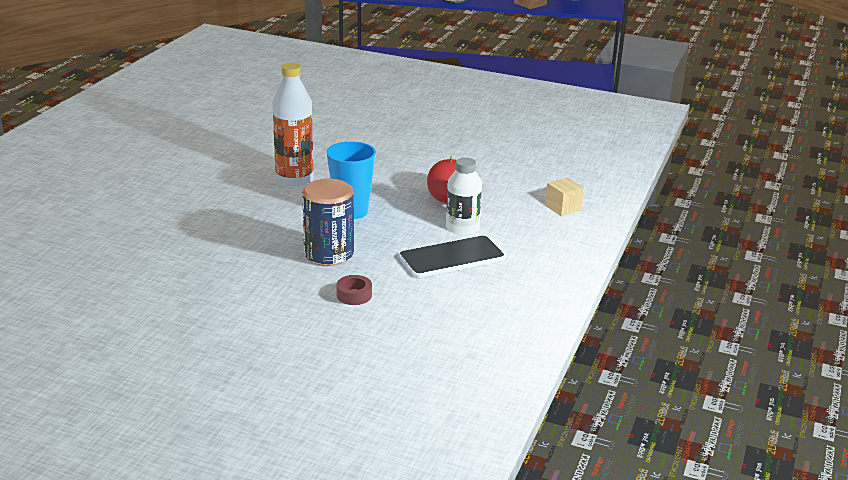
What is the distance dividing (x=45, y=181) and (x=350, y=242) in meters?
0.568

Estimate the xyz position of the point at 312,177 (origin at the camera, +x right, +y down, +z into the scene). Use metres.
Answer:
(-0.188, -0.105, 1.850)

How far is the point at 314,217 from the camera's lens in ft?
5.160

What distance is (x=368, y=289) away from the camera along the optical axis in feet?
5.001

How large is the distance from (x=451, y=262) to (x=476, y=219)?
115 mm

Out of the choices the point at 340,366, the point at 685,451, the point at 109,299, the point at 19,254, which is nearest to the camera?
the point at 340,366

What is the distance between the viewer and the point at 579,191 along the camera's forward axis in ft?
5.786

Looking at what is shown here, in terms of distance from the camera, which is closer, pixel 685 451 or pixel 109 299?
pixel 109 299

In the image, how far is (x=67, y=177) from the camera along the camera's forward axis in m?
1.834

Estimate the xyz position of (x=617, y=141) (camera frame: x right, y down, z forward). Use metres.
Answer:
(0.357, -0.182, 2.025)

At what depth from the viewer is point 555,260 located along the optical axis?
64.77 inches

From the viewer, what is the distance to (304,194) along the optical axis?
1.575 meters

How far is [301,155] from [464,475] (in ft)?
2.448

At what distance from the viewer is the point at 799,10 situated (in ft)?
15.953

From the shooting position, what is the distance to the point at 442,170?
69.11 inches

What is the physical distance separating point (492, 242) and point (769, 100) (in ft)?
8.477

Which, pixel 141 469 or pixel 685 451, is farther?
pixel 685 451
